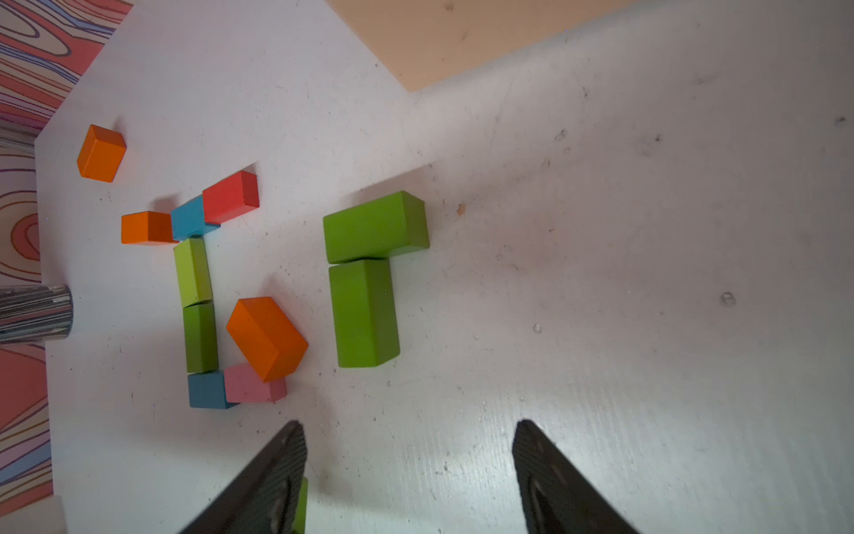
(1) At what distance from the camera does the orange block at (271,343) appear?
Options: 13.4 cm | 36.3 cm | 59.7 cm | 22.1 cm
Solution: 22.1 cm
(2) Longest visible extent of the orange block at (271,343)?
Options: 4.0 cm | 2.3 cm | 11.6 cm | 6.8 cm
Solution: 6.8 cm
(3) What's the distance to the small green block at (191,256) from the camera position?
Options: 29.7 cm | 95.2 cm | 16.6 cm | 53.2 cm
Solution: 29.7 cm
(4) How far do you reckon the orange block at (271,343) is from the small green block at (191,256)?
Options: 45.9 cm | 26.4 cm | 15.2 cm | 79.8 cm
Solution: 15.2 cm
